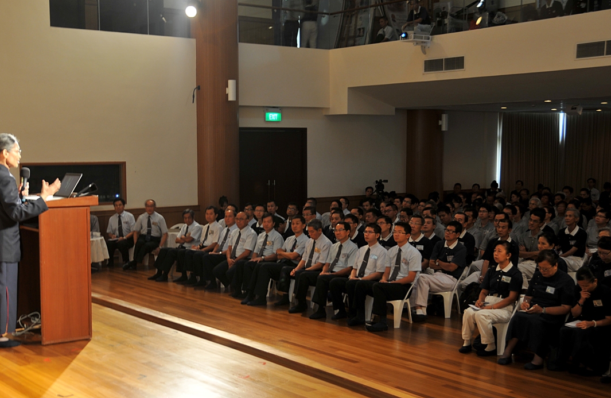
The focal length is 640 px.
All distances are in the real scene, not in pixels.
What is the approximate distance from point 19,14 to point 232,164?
12.6 feet

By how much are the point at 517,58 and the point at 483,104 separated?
380 cm

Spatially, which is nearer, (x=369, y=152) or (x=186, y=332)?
(x=186, y=332)

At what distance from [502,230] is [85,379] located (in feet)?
13.4

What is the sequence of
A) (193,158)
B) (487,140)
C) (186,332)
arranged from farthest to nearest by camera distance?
(487,140), (193,158), (186,332)

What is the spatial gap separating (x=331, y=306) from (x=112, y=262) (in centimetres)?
410

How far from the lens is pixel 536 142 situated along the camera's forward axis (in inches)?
665

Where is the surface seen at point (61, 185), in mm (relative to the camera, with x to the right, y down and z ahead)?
(-1854, -104, 4845)

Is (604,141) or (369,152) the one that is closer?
(369,152)

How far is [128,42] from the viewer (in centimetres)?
1000

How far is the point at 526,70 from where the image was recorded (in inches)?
353

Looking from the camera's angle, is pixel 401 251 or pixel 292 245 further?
pixel 292 245

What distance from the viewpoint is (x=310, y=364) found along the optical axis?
14.9 feet

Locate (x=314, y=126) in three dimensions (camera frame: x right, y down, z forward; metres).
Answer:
(0.17, -1.38, 12.24)

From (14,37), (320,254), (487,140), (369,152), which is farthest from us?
(487,140)

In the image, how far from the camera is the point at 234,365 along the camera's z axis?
4.55 m

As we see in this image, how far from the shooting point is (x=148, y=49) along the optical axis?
1020 cm

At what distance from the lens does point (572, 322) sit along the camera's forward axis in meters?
4.71

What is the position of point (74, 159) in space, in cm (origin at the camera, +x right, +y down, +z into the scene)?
(-347, -59, 962)

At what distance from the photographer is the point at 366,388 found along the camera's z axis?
4.08m

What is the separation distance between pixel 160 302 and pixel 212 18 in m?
5.20

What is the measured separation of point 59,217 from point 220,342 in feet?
5.34

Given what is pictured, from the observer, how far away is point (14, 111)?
9110 millimetres
